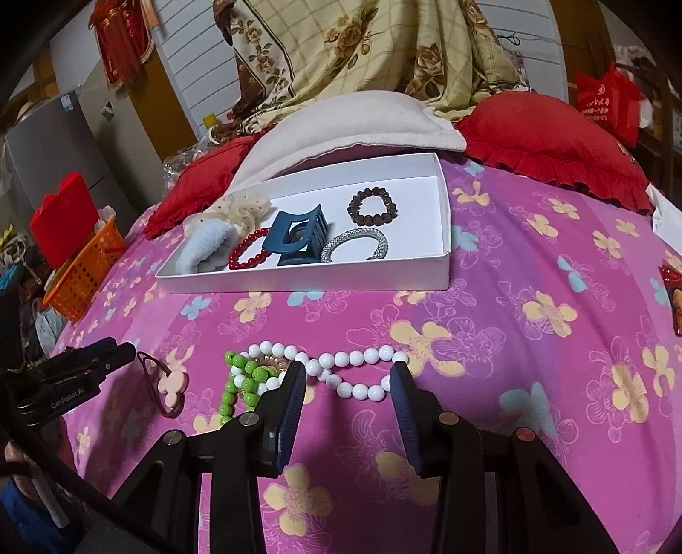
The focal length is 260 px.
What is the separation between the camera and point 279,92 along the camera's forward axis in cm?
72.4

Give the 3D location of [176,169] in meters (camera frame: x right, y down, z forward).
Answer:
(-0.613, -0.483, 0.730)

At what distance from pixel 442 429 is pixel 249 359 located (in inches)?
5.30

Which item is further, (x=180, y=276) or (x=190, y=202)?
(x=190, y=202)

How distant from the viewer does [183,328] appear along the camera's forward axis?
0.238 meters

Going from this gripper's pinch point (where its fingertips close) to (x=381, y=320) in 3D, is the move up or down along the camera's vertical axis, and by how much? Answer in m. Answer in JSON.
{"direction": "up", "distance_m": 0.023}

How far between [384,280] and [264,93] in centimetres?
101.6

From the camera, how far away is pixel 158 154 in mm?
1052

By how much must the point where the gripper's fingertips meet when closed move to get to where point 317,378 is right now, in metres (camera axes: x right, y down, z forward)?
(-0.018, 0.013, 0.035)

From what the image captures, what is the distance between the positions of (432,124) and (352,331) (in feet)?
1.034

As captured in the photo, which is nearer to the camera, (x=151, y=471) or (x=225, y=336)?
(x=151, y=471)

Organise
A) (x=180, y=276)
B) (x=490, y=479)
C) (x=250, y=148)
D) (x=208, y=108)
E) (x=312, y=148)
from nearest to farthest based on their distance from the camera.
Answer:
(x=490, y=479) < (x=180, y=276) < (x=312, y=148) < (x=250, y=148) < (x=208, y=108)

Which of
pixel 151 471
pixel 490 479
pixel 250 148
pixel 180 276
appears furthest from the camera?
pixel 250 148

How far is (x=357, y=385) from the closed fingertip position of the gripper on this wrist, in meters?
0.022

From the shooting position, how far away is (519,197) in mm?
223

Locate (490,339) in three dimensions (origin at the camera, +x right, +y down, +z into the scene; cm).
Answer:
(9.1, 2.4, 14.4)

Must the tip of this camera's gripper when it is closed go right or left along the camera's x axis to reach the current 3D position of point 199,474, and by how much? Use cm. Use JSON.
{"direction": "left", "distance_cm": 4.6}

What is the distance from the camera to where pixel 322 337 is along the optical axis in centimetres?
18.4

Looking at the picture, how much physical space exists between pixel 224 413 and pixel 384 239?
18.9 cm

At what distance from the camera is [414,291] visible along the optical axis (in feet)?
0.616

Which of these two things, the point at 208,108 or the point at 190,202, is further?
the point at 208,108

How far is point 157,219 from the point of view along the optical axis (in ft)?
1.700

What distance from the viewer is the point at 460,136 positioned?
28.4 cm

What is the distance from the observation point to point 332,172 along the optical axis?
0.332 metres

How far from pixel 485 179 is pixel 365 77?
2.071 feet

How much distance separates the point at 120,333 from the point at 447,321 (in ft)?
1.361

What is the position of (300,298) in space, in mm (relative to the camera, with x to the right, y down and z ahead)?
(-36, -2, 216)
